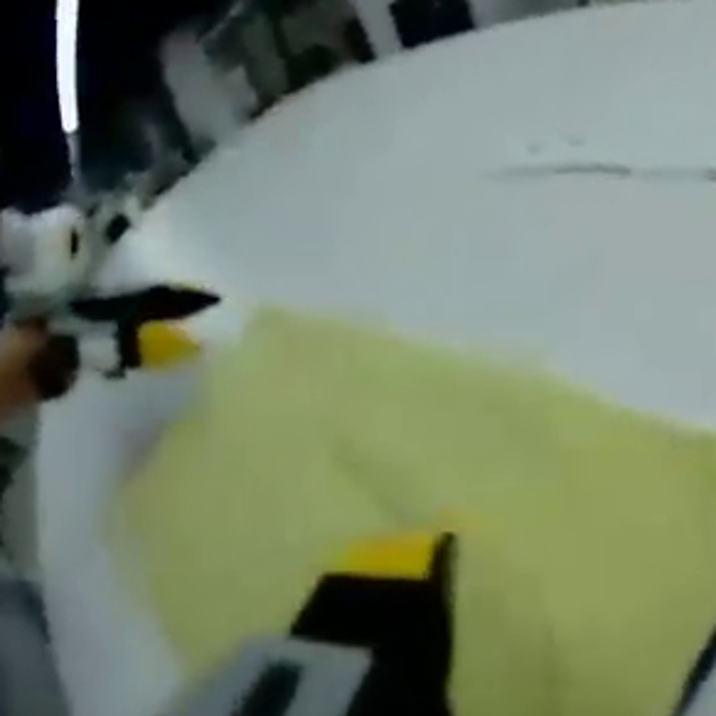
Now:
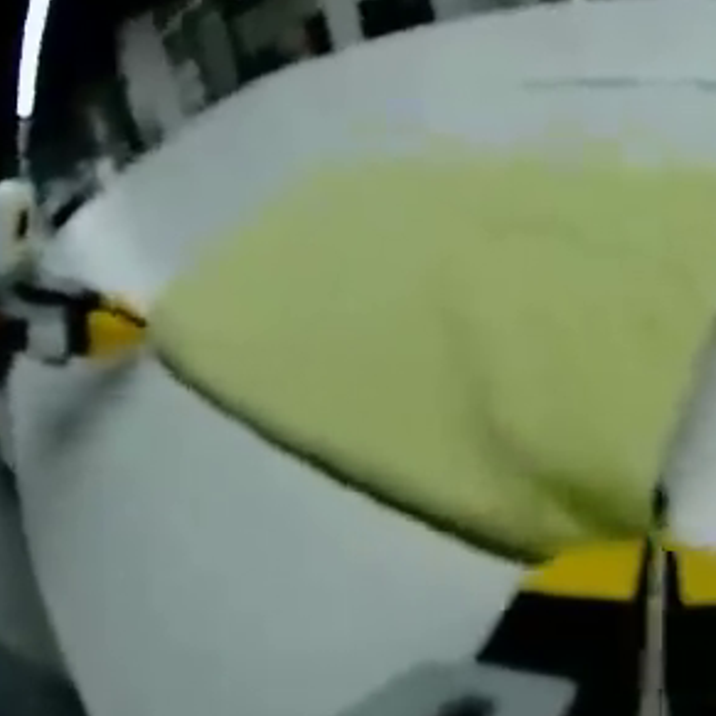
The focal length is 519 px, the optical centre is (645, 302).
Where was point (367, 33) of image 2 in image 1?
[403, 38]
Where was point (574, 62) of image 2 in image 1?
[568, 124]
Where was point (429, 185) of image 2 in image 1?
[350, 391]
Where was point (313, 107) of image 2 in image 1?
[304, 170]
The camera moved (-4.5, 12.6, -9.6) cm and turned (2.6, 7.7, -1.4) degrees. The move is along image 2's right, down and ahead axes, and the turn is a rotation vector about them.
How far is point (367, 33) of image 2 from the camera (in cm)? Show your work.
Same point in image 1: (403, 38)
Lens distortion: too large to triangulate
Estimated depth ~ 219.9 cm
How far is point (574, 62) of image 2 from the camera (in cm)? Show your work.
Same point in image 1: (568, 124)
Lens distortion: too large to triangulate
Estimated depth ~ 52.7 cm
